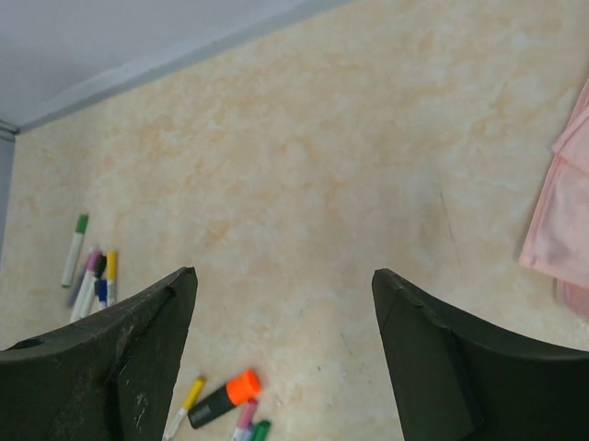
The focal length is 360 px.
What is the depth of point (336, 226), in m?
0.37
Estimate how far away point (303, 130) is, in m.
0.41
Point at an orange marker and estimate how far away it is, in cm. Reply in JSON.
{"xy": [242, 388], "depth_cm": 37.9}
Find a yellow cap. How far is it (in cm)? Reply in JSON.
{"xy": [199, 383], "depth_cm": 41.9}
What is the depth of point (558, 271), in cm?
26.8
